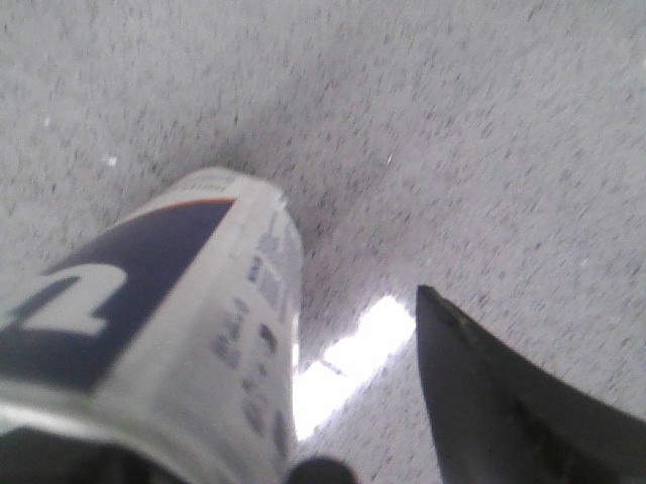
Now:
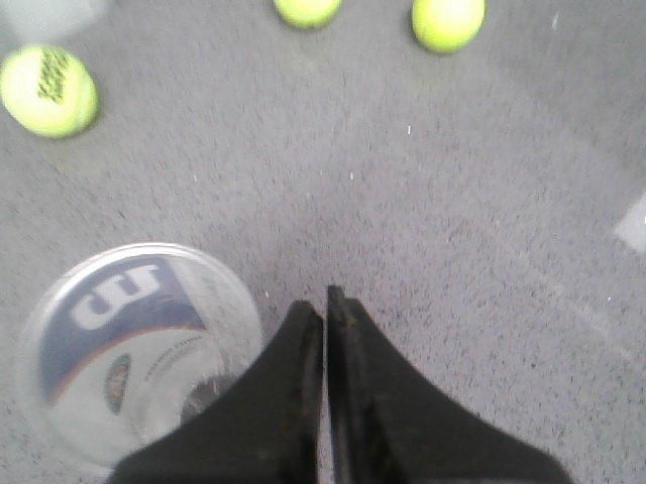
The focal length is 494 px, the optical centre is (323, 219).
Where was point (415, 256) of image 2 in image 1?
[477, 42]
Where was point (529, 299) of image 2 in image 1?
[624, 106]
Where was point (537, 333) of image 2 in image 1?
[628, 150]
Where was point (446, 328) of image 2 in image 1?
[510, 141]
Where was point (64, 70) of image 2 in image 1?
out of view
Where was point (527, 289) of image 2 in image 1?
[624, 92]
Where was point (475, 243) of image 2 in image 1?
[562, 25]
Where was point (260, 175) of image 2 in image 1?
out of view
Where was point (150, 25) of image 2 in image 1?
out of view
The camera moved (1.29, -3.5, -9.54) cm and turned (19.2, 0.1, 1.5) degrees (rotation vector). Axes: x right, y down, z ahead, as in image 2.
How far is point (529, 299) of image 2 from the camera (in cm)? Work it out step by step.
In image 1: (624, 106)
Lens distortion: small
With the camera's turn undone = (624, 106) rotated by (-19.2, -0.1, -1.5) degrees = (615, 266)
Parallax in x = 615 - 529 = 86 px
Pixels from centre = 615 - 323 = 292 px
Depth = (focal length * move right - pixels from centre * move ahead) / parallax = (494 * 1.29 - 292 * (-9.54)) / 86 = (637.26 - (-2785.68)) / 86 = 3422.94 / 86 = 39.8 cm
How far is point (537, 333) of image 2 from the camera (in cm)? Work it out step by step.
In image 1: (628, 150)
Lens distortion: small
With the camera's turn undone = (628, 150) rotated by (-19.2, -0.1, -1.5) degrees = (629, 309)
Parallax in x = 629 - 537 = 92 px
Pixels from centre = 629 - 323 = 306 px
Depth = (focal length * move right - pixels from centre * move ahead) / parallax = (494 * 1.29 - 306 * (-9.54)) / 92 = (637.26 - (-2919.24)) / 92 = 3556.5 / 92 = 38.7 cm
